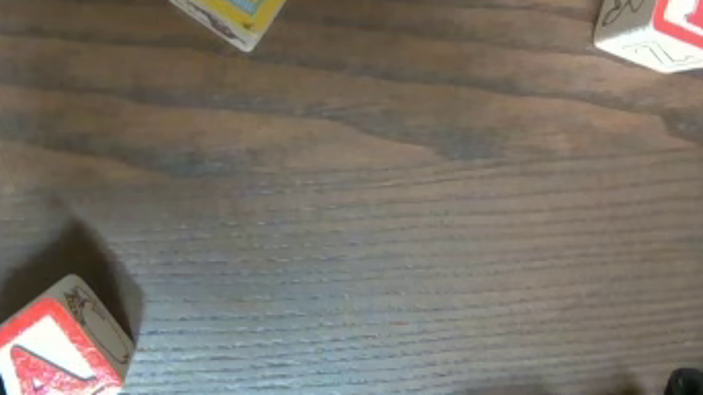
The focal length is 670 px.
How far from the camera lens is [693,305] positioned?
0.759ft

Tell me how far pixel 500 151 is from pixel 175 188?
101 millimetres

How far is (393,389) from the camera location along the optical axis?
0.212m

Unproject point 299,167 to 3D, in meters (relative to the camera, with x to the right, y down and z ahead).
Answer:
(-0.016, -0.009, 0.201)

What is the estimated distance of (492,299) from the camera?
0.216 meters

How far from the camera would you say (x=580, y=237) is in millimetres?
221

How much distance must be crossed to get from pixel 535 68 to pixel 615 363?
0.332ft

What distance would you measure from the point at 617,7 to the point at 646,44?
1.6cm

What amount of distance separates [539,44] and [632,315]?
0.095 metres

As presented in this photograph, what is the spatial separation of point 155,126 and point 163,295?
0.162 ft

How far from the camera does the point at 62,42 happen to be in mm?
184

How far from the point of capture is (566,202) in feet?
0.719

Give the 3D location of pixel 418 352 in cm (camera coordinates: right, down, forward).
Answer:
(2.1, 4.8, 21.2)

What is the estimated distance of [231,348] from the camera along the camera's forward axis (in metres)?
0.200

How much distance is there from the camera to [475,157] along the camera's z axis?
0.212m

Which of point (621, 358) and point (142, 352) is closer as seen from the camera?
point (142, 352)

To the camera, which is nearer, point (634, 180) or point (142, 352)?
point (142, 352)

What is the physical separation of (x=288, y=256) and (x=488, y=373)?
75mm

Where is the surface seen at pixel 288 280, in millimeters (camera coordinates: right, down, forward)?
(-19, 25, 202)

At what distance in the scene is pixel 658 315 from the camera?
22.9 centimetres
